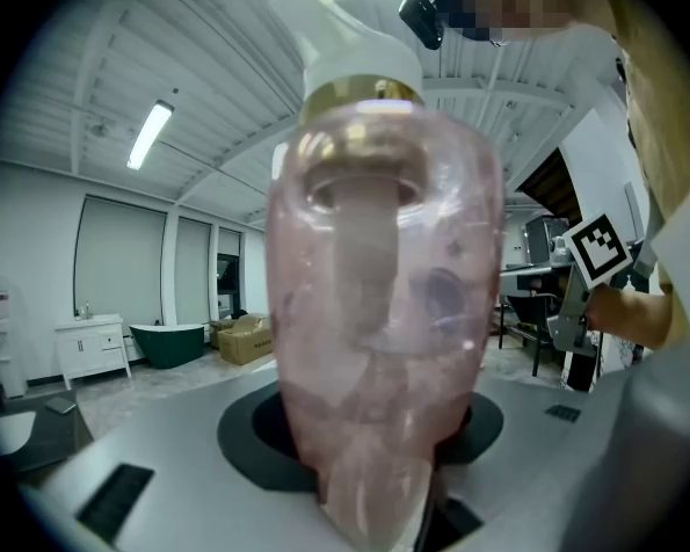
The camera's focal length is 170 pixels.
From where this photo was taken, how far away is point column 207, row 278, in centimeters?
318.9 centimeters
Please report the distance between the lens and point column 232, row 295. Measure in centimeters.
392.9 centimeters
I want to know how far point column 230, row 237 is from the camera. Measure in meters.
3.759 meters
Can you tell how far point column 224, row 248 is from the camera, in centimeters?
361.4 centimeters
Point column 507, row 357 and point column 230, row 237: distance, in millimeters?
5724 millimeters
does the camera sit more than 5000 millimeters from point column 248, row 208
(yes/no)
No
